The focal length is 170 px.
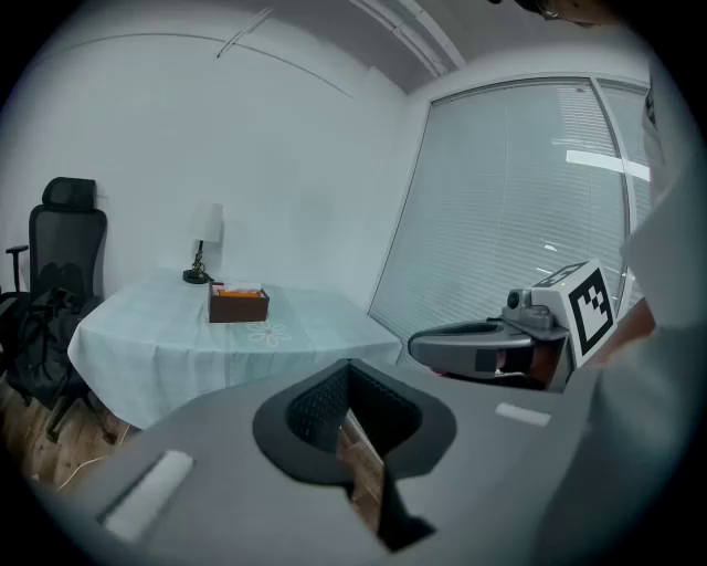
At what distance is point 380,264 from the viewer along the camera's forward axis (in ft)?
3.432

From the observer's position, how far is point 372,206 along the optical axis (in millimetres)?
1153

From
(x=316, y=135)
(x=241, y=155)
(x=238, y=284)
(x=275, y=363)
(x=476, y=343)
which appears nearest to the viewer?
(x=476, y=343)

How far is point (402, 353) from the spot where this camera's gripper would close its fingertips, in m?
0.832

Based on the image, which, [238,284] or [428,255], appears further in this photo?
[428,255]

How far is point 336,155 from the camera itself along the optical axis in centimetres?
92.9

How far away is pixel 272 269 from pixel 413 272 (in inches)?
32.10

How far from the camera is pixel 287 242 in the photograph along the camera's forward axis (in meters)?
0.951

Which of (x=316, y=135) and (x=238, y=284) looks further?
(x=316, y=135)

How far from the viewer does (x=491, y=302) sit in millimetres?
552

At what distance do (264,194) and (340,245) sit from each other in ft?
1.934

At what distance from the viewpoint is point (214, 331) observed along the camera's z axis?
410 millimetres

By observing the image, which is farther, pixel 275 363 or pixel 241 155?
pixel 241 155

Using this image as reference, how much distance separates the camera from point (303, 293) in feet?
3.325

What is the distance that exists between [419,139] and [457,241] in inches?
32.67

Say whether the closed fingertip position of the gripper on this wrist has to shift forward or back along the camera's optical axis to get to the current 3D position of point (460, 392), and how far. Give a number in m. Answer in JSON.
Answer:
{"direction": "back", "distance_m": 0.055}

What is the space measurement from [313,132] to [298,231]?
2.097 ft

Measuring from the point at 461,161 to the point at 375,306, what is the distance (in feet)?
3.214

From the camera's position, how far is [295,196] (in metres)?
0.890

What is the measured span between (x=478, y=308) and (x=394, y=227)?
2.180 ft

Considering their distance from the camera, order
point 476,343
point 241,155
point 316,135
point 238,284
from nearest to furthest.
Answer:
point 476,343 < point 238,284 < point 241,155 < point 316,135

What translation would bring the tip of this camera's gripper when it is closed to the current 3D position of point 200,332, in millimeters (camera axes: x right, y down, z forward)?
(-453, 91, 266)

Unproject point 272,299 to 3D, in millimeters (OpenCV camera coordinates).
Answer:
(-403, 81, 782)

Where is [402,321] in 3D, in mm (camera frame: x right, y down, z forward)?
(268, 208, 870)

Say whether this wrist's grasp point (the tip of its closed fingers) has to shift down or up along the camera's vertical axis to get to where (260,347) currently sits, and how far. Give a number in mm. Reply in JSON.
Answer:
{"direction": "down", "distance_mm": 139}

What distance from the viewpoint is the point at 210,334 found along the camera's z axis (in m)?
0.389

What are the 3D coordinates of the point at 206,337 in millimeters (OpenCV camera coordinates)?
(-416, 156, 369)
